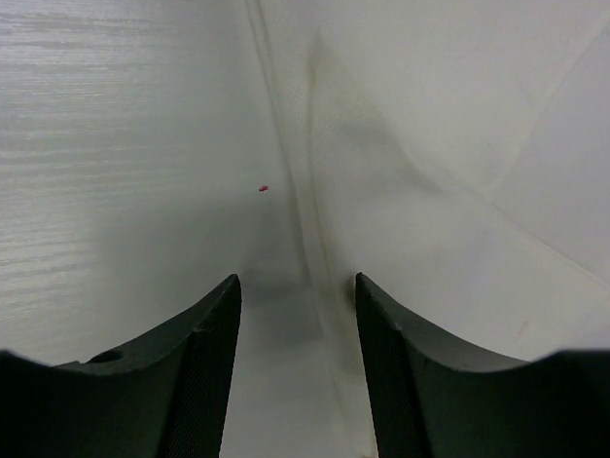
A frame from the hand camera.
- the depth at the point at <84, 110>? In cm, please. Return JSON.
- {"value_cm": 12.0}
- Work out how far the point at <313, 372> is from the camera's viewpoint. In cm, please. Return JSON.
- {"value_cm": 17.6}
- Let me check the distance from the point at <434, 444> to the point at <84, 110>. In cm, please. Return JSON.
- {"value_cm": 13.1}
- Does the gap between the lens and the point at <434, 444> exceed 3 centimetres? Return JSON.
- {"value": true}
